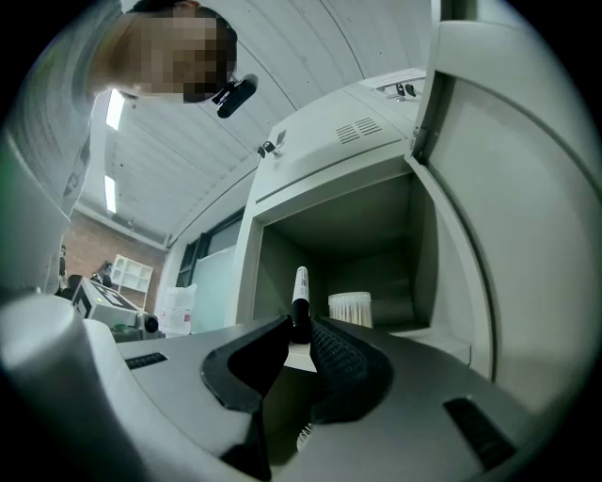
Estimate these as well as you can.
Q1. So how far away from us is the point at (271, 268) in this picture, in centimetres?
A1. 28.9 centimetres.

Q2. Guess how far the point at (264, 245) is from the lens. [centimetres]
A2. 28.4 centimetres.

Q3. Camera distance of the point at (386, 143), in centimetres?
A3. 14.7 centimetres.

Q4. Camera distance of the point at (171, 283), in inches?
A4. 91.3 inches.

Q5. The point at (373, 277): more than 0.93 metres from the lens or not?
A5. No.

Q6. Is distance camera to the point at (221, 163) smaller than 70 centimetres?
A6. No.

